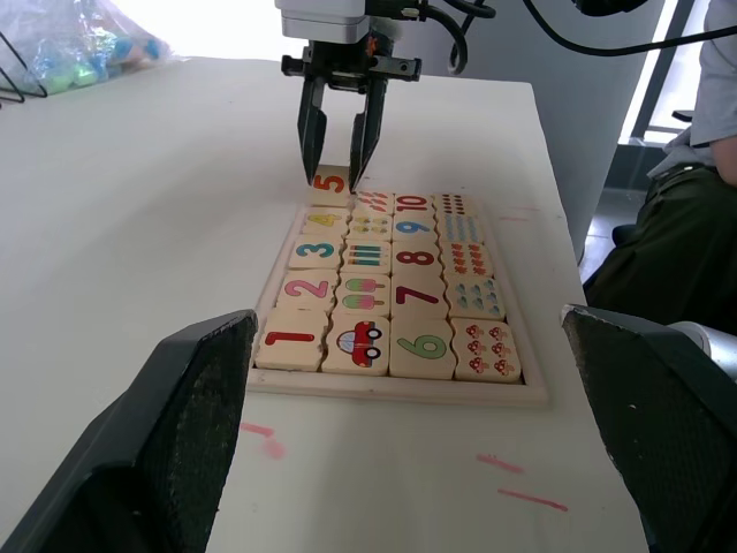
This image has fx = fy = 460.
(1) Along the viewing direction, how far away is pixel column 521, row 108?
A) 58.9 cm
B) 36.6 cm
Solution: A
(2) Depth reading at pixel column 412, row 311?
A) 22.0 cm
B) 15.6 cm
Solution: A
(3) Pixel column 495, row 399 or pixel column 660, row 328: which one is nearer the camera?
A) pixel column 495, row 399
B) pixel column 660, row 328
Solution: B
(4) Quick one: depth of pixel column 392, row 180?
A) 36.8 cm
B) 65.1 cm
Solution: A
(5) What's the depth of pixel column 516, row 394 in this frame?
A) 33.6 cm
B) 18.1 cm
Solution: B
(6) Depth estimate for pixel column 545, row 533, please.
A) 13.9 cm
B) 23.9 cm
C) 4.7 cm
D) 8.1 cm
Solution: A
